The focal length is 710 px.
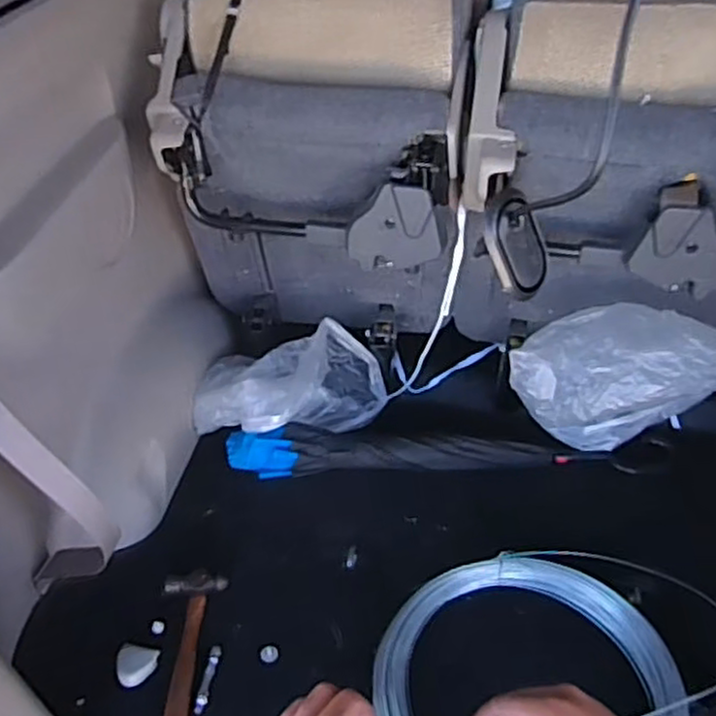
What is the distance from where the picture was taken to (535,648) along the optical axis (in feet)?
3.326

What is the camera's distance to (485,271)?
52.03 inches

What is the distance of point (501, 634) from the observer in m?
1.021

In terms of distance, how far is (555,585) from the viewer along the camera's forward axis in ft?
3.463

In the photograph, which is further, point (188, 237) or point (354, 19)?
point (188, 237)

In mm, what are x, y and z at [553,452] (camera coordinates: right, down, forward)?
(357, 173, 1278)

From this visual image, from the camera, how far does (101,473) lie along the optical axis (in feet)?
3.618

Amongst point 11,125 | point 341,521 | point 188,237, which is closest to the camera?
point 11,125

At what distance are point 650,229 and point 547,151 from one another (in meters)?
0.185

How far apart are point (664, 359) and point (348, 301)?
0.608 metres

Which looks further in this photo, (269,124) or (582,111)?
(269,124)

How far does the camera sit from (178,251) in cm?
135.0

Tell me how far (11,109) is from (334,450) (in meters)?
0.700

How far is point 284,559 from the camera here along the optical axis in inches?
46.74

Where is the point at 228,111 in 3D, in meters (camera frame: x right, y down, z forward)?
(-0.196, -0.373, 1.125)

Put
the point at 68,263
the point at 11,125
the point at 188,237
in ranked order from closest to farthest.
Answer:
the point at 11,125 → the point at 68,263 → the point at 188,237

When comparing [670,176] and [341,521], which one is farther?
[341,521]

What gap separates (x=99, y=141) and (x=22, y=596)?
27.27 inches

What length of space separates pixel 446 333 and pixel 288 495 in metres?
0.460

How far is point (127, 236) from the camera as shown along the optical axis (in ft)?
3.934

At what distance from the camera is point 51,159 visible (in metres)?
1.042

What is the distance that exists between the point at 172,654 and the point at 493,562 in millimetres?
503

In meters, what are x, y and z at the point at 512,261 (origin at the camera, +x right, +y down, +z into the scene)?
(0.074, -0.045, 0.341)
